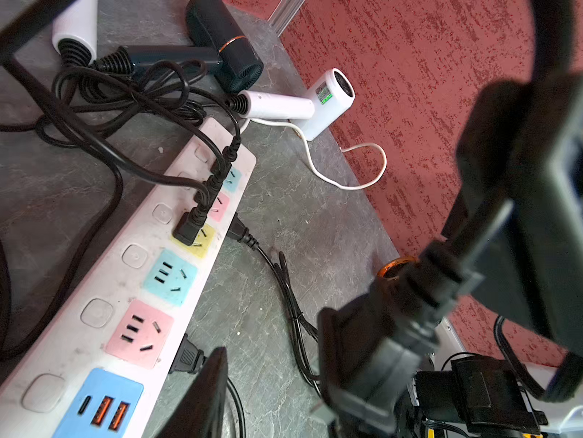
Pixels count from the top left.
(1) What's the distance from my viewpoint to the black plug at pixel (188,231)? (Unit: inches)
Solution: 8.2 in
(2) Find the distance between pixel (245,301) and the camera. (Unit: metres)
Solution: 0.267 m
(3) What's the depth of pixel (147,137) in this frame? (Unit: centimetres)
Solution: 25.4 cm
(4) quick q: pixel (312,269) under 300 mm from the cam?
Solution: No
